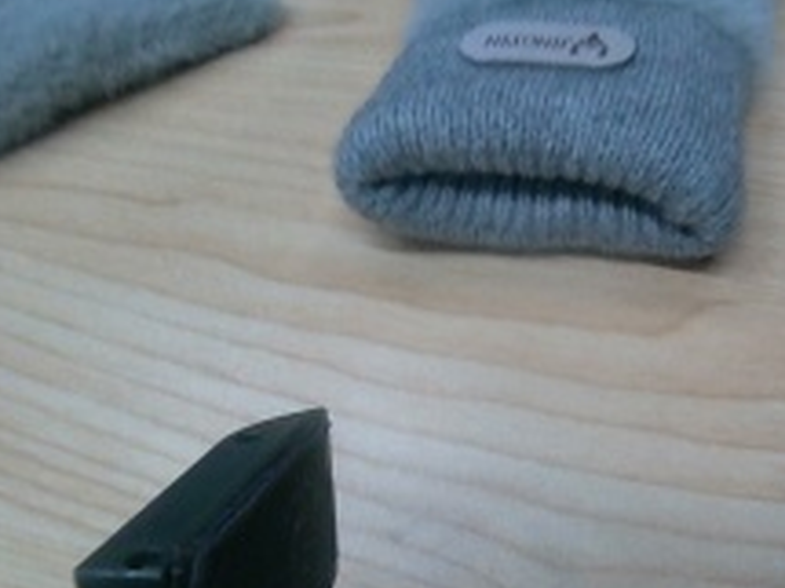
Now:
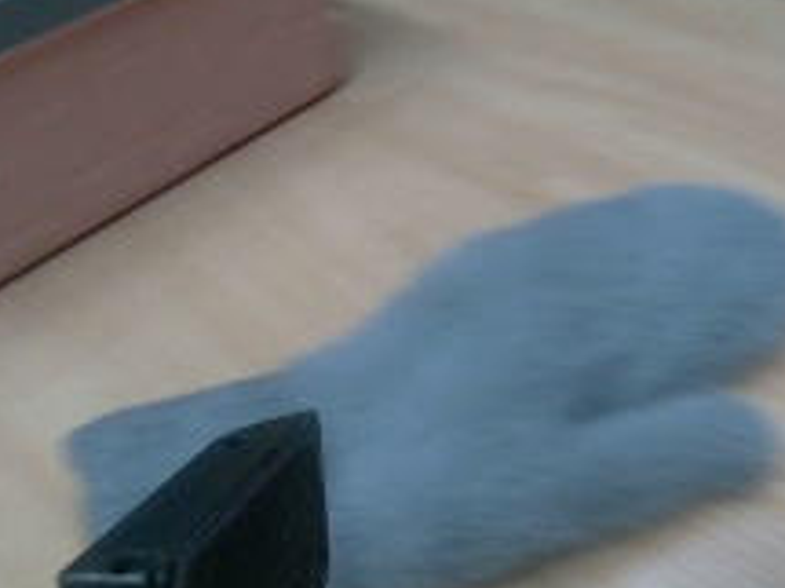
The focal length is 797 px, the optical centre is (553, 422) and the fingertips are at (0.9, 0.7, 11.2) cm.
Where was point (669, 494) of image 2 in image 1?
[175, 39]
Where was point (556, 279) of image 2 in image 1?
out of view
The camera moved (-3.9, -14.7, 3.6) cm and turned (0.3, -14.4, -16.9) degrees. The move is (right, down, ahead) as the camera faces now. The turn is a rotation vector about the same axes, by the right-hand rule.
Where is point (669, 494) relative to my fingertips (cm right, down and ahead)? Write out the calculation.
Same point in image 1: (175, 39)
Lens distortion: small
With the camera's turn undone = (175, 39) rotated by (-0.3, 14.4, 16.9) degrees = (511, 9)
Disparity in y = 9 - 494 = -485 px
Pixels from centre = 9 - 422 = -413 px
Depth = (focal length × move down - pixels from centre × move ahead) / disparity = (797 × (-14.7) - (-413) × 3.6) / (-485) = (-11715.9 - (-1486.8)) / (-485) = -10229.1 / (-485) = 21.1 cm
Right of the camera = (x - centre x) × depth / focal length = (669 - 553) × 21.1 / 797 = 3.1 cm
Down from the camera = (y - centre y) × depth / focal length = (494 - 422) × 21.1 / 797 = 1.9 cm
From the fingertips = (right, down, depth) - fingertips = (3.1, 1.9, 21.1) - (0.9, 0.7, 11.2) = (2.2, 1.2, 9.9) cm
Would the fingertips close on that exact spot? no
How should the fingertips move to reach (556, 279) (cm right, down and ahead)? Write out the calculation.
Same point in image 1: out of view, so can't triangulate
Depth by eye ≈ 23.5 cm
Right of the camera = (x - centre x) × depth / focal length = (556 - 553) × 23.5 / 797 = 0.1 cm
Down from the camera = (y - centre y) × depth / focal length = (279 - 422) × 23.5 / 797 = -4.2 cm
From the fingertips = (right, down, depth) - fingertips = (0.1, -4.2, 23.5) - (0.9, 0.7, 11.2) = (-0.8, -4.9, 12.3) cm
Would the fingertips close on that exact spot? no
